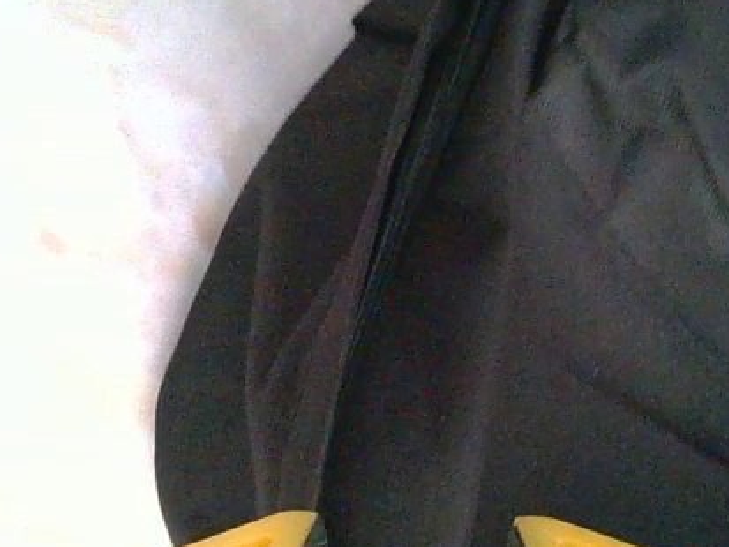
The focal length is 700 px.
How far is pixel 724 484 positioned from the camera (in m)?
0.241

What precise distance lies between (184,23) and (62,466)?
0.153m

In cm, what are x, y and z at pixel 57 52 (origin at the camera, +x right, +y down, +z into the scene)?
(-9.7, -7.0, 22.8)

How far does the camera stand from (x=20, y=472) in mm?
221

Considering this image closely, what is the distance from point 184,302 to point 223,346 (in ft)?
0.083

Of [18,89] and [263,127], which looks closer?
[18,89]

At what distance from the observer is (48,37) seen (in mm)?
227

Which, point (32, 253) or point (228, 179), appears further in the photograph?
point (228, 179)

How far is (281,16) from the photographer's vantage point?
0.258 meters

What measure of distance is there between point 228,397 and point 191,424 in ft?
0.053

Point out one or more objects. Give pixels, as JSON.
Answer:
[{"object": "bag", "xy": [652, 219]}]

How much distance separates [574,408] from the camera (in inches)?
8.97

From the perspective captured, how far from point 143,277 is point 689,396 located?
189 mm

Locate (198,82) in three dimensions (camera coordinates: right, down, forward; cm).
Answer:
(-5.7, -6.6, 24.6)

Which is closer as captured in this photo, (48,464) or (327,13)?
(48,464)

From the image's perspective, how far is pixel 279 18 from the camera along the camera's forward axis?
25.8 cm

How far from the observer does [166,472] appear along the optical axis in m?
0.229

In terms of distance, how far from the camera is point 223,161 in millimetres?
249
